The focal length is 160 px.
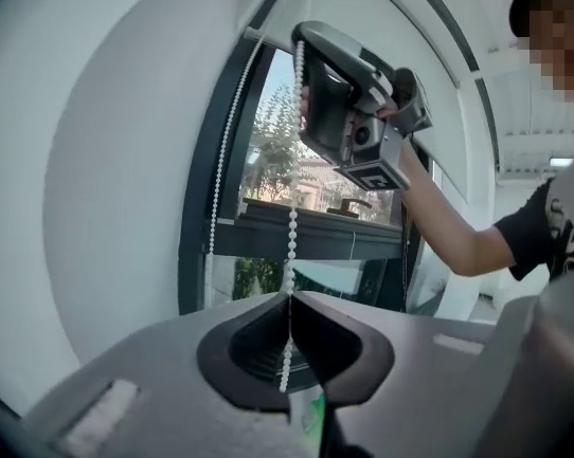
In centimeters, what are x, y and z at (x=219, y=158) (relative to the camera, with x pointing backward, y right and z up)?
(-25.1, -11.8, 12.4)

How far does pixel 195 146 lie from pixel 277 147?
0.575ft

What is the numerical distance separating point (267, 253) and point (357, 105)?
0.959 ft

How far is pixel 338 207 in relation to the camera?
0.431 meters

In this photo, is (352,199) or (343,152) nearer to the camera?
(343,152)

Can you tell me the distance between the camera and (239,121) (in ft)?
0.864

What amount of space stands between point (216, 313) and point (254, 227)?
24.6 centimetres

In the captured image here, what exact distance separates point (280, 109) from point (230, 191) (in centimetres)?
22.4

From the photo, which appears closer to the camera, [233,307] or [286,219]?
[233,307]

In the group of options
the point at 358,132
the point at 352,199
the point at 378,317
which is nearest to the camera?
the point at 378,317

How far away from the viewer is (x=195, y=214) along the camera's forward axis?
0.231 metres

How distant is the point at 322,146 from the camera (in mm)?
133

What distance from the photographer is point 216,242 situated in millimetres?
290

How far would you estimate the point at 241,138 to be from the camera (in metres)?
0.271

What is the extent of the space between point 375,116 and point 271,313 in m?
0.174

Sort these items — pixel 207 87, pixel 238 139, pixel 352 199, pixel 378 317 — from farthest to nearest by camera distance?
1. pixel 352 199
2. pixel 238 139
3. pixel 207 87
4. pixel 378 317

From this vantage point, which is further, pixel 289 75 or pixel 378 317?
pixel 289 75

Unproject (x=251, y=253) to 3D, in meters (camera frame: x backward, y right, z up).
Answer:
(-0.320, -0.072, -0.050)

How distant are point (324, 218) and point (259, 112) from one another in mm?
281

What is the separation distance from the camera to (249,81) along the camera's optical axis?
0.252 meters

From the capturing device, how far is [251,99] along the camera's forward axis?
0.862 ft

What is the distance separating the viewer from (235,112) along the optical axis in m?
0.260

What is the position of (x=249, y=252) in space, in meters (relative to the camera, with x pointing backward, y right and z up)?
(-0.318, -0.076, -0.048)
